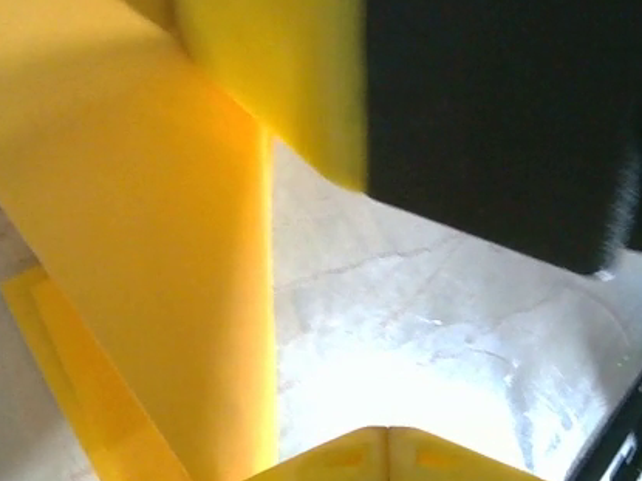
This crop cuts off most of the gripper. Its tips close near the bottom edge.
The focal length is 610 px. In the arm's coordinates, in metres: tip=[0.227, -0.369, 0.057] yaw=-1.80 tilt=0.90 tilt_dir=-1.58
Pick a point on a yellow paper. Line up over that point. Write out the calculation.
Yellow paper: at (121, 163)
Going straight down, the gripper lands at: (250, 389)
Offset right in the picture ≈ -0.019 m
Offset up in the picture ≈ 0.045 m
Picture right, in the arm's axes = (cos(yaw), sin(yaw)) = (cos(-1.80), sin(-1.80)) = (-0.227, -0.974)
Picture up, in the arm's axes = (-sin(yaw), cos(yaw)) = (0.974, -0.227)
Move = offset right × picture right + offset up × picture up = -0.019 × (-0.227, -0.974) + 0.045 × (0.974, -0.227) = (0.048, 0.008) m
New position = tip + move = (0.227, -0.369) + (0.048, 0.008) = (0.275, -0.361) m
Length of the move = √(0.048² + 0.008²) = 0.049 m
Lined up before the move (within 0.02 m)? 0.049 ≥ 0.02, so no
